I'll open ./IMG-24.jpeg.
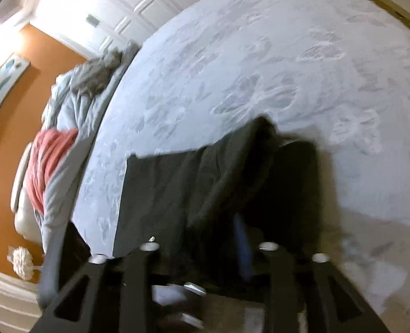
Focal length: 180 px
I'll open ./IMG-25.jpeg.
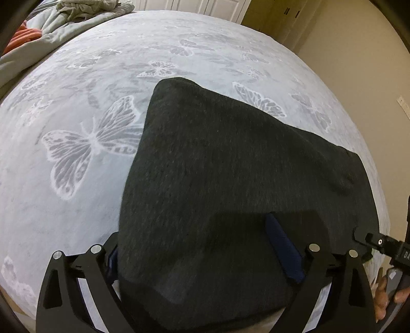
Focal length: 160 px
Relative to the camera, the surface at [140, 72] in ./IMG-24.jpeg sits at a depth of 73.1 cm.
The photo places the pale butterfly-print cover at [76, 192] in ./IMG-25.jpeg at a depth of 10.1 cm.
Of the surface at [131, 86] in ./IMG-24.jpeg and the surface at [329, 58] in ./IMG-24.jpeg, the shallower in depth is the surface at [329, 58] in ./IMG-24.jpeg.
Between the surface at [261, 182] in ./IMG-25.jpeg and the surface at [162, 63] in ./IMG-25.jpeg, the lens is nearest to the surface at [261, 182] in ./IMG-25.jpeg.
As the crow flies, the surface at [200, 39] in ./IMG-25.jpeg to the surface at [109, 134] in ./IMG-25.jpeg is 42.1 cm.
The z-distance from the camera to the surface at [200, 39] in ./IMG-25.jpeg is 34.7 cm.
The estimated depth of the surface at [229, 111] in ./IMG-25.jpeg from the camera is 14.6 cm.
